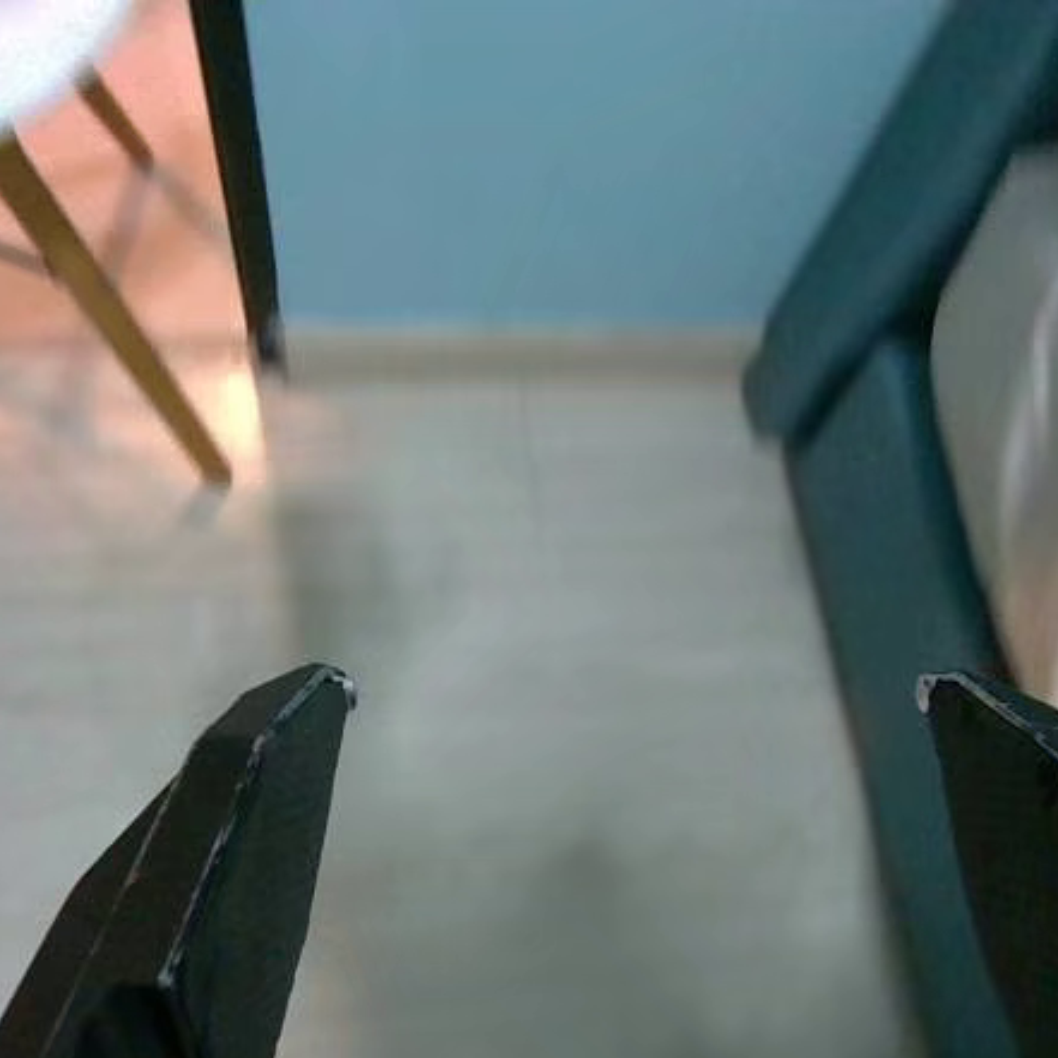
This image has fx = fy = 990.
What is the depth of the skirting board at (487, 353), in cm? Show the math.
Real size ≈ 45.5 cm
Opposite edges: (289, 353), (752, 353)
Apparent size = 752 − 289 = 463 px
Depth = focal length × real size ÷ apparent size = 990 × 45.5 ÷ 463 = 97.3 cm
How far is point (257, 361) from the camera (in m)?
0.971
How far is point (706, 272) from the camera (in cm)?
89.6
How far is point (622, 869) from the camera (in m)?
0.805
